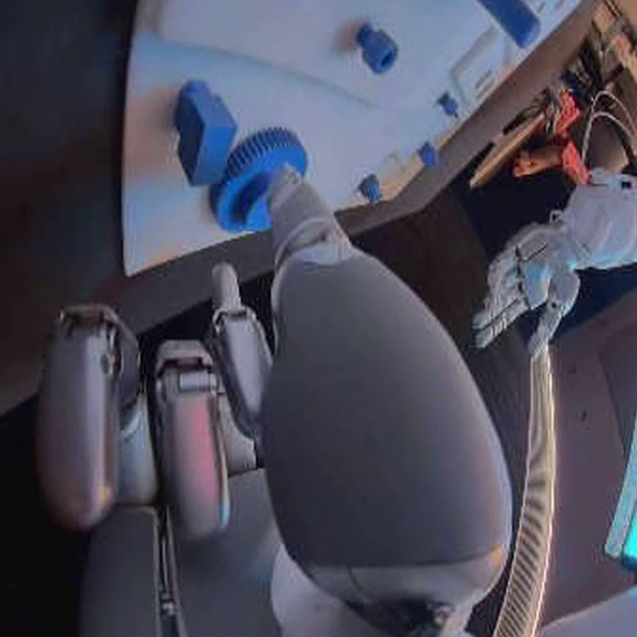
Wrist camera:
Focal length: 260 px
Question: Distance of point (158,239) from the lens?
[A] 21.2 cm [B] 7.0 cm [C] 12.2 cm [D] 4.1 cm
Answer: [C]

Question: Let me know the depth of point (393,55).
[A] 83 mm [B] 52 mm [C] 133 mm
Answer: [A]

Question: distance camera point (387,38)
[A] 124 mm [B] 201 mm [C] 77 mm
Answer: [C]

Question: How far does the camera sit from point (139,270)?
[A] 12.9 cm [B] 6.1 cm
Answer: [A]

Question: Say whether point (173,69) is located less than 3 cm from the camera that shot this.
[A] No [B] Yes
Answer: [A]

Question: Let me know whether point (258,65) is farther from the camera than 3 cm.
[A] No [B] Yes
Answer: [B]

